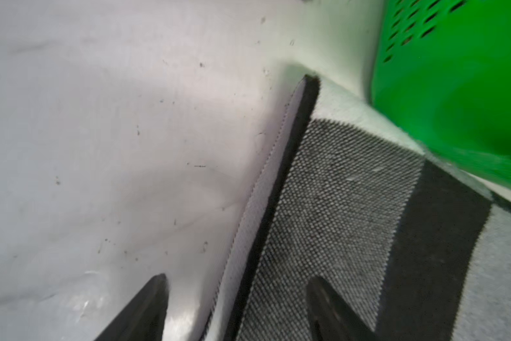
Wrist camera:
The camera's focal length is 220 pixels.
**Does the end effector need a leftward or rightward shift to align with the green basket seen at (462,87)? Use a full sentence.**
To bring the tool in line with the green basket, nudge it right.

**gripper cam: up or down to line up with the green basket? Use a full sentence.**
To aim directly at the green basket, the end effector must shift, in its own camera frame, up.

**Compute the distance along the gripper's forward axis from the finger tips to the green basket. [cm] Use a full sentence.**
The axial distance from the jaws to the green basket is 4 cm.

